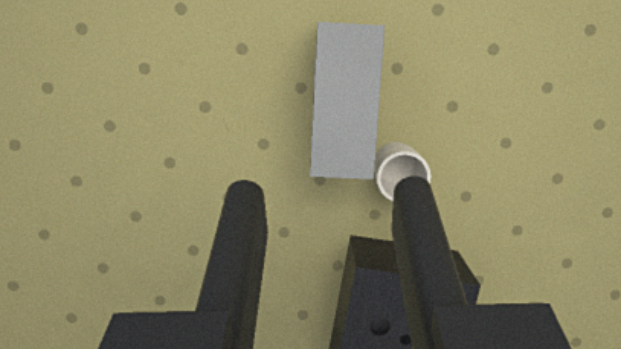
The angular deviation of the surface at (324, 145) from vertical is 90°.
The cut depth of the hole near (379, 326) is 5mm.
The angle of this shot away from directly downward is 16°.
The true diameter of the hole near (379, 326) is 13mm.
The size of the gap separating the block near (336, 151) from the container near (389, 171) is 8mm.
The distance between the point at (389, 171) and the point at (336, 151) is 80mm.
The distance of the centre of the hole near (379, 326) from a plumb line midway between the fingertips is 140mm.
